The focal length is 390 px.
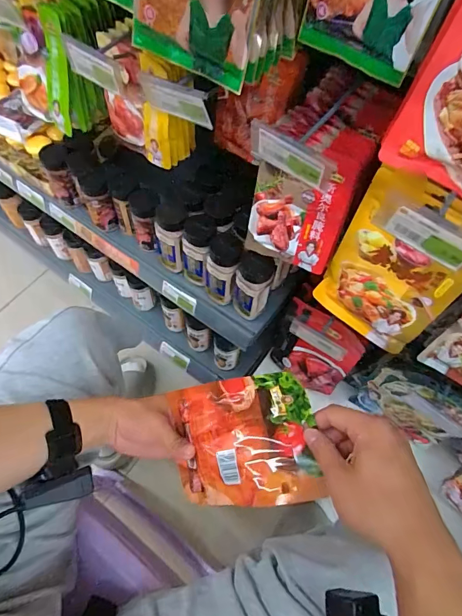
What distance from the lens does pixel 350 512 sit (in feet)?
0.954

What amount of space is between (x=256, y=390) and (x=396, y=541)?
0.551ft

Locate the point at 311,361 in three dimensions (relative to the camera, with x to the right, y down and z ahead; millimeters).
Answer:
(168, 112, 816)

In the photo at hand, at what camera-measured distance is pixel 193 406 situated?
1.389 ft

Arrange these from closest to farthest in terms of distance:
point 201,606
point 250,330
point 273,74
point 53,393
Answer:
point 201,606, point 53,393, point 273,74, point 250,330

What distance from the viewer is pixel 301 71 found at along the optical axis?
20.87 inches

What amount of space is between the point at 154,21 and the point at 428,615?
560 mm

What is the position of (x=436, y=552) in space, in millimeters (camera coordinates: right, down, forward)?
(131, 156, 248)

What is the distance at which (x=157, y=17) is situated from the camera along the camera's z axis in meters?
0.412

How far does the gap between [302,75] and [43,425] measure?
0.551 m

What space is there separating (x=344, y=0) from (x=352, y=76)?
15.3 centimetres

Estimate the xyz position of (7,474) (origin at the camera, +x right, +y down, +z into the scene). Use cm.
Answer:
(-22.0, 16.3, 38.9)

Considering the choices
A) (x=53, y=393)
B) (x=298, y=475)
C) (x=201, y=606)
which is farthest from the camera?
(x=53, y=393)

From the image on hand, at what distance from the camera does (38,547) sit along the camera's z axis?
1.418ft

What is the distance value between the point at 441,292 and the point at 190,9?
417 mm

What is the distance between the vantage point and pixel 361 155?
441 mm

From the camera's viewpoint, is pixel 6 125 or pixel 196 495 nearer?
pixel 196 495

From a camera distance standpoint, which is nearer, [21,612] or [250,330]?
[21,612]

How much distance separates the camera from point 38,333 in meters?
0.522

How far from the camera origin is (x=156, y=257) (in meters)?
0.777

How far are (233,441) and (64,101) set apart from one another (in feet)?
1.968

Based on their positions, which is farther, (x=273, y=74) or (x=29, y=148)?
(x=29, y=148)

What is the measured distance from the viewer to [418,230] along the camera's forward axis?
37.2 cm
